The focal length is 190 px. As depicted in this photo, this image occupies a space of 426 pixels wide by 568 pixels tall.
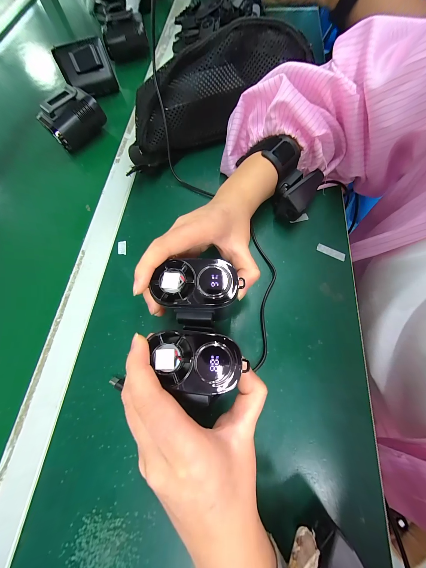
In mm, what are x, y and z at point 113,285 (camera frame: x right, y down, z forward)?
(-117, 2, 228)

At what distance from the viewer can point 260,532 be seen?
11.7 centimetres

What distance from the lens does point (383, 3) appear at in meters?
0.287

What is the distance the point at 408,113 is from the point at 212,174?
0.686ft

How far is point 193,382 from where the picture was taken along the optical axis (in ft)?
0.398

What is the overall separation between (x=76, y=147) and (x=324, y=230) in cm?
40.2

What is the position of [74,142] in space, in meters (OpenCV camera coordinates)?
(-0.220, -0.225, 0.307)

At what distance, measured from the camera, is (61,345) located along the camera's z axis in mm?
212

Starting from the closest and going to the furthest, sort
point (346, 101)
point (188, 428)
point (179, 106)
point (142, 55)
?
point (188, 428)
point (346, 101)
point (179, 106)
point (142, 55)

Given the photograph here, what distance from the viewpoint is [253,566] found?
107 mm

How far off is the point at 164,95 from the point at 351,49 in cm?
20.9

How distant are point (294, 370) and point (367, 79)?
11.14 inches

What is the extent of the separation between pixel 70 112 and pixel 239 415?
0.442m

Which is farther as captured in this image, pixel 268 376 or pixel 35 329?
pixel 35 329

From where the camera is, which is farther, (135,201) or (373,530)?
(135,201)

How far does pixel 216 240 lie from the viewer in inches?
6.29

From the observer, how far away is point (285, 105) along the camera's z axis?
0.198m

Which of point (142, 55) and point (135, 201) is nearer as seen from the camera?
point (135, 201)

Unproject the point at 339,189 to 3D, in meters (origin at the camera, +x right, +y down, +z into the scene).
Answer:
(0.175, -0.130, 0.268)

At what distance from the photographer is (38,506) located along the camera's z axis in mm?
168

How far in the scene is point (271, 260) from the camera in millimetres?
235

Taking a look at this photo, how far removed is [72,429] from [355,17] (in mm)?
657

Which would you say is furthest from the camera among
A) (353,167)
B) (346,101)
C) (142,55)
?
(142,55)
